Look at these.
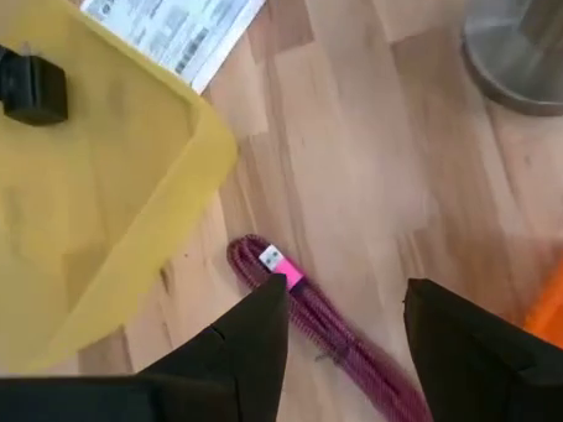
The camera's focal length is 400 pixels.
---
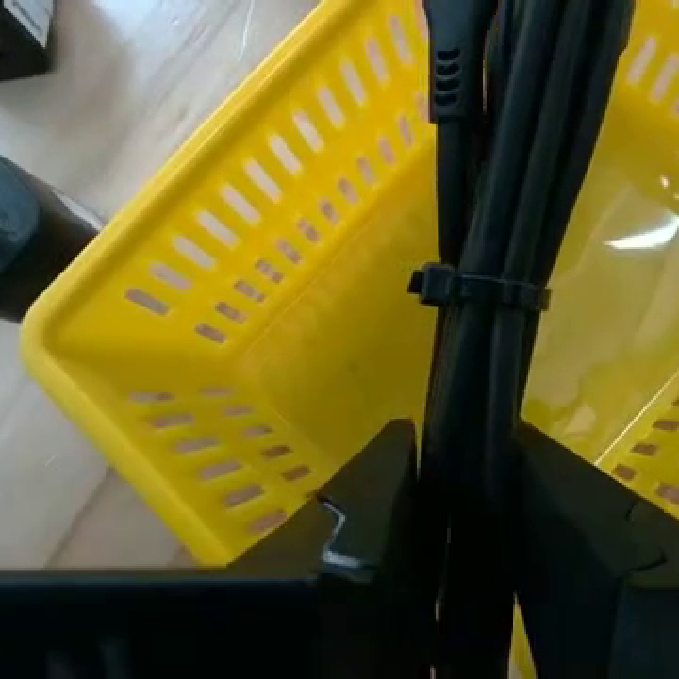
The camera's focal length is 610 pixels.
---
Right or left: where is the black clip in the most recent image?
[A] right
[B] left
A
